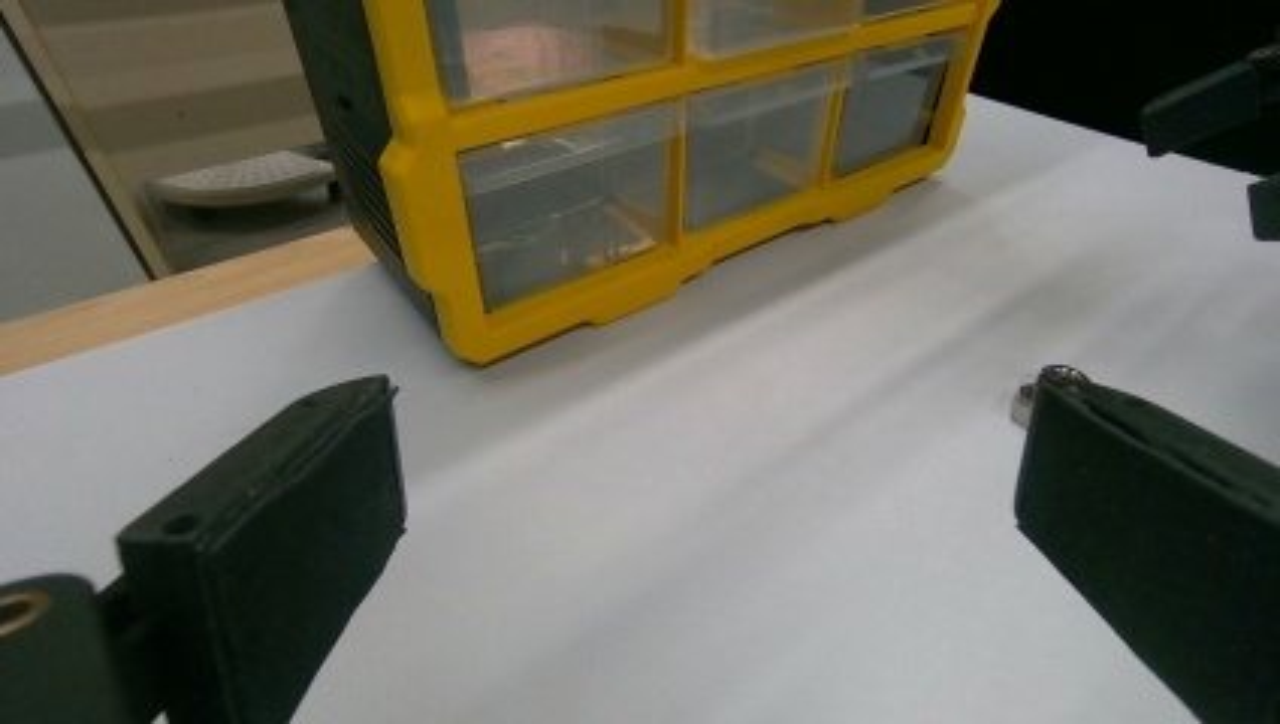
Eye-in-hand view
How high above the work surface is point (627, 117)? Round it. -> It's 11 cm up.
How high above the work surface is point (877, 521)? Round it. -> It's 0 cm up.
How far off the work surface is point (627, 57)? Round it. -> Its height is 13 cm.
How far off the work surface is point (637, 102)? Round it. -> Its height is 11 cm.
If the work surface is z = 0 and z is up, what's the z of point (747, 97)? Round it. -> Its height is 10 cm.
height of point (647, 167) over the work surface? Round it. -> It's 7 cm up.
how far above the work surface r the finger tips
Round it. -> I'd estimate 13 cm.
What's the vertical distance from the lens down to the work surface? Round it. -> It's 21 cm up.
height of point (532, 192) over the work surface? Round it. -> Its height is 8 cm.
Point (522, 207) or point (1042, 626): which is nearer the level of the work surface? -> Point (1042, 626) is lower.
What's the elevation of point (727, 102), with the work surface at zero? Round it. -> It's 10 cm up.
